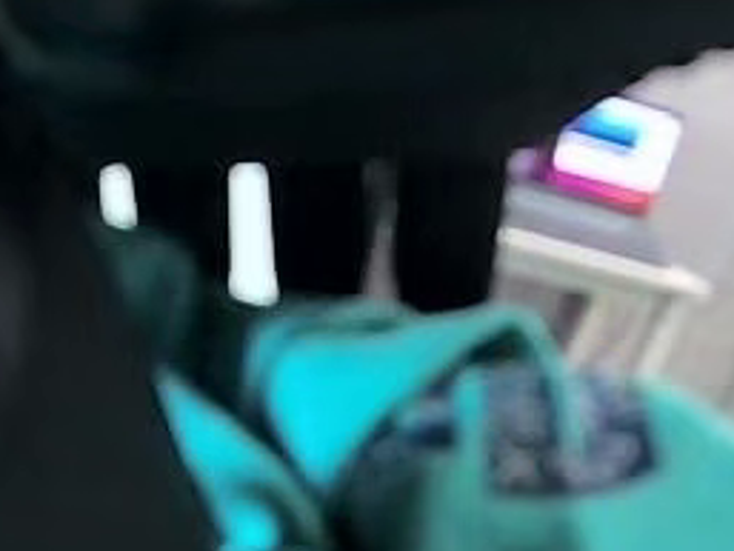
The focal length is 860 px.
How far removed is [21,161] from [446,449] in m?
0.05

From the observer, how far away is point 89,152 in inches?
2.64

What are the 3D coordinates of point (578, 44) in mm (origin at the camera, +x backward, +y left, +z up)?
(-67, -15, 17)

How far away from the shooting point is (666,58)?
0.07 meters

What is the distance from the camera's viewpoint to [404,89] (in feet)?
0.22

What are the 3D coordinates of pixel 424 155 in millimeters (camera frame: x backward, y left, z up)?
(-73, -4, 10)

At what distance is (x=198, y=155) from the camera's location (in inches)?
2.73

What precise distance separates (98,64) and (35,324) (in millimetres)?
18

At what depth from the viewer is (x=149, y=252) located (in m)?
0.10

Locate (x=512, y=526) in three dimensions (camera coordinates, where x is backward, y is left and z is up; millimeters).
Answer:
(-80, -13, -24)

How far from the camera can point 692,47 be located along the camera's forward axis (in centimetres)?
7.0

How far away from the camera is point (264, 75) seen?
2.50 inches

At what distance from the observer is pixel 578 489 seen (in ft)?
0.27

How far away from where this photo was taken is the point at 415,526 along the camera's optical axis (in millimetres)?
80
